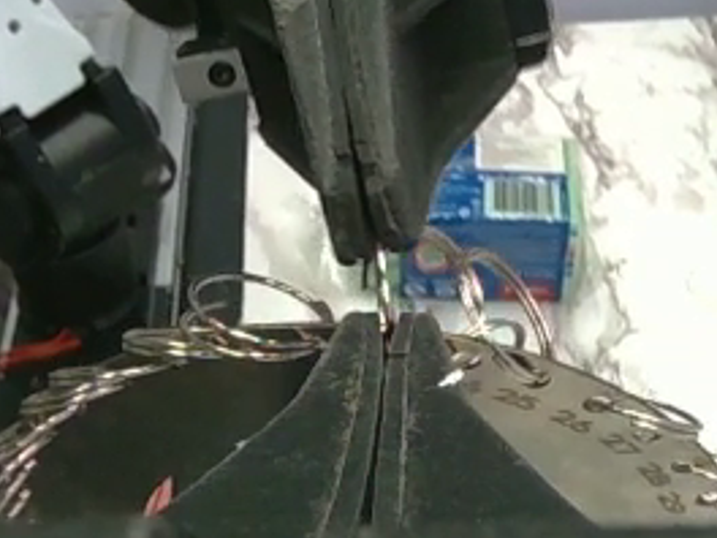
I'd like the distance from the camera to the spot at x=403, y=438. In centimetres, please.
9.9
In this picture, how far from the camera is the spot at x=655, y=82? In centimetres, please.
72.9
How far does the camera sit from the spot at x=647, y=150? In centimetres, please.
68.0
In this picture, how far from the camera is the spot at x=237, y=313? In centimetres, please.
60.0
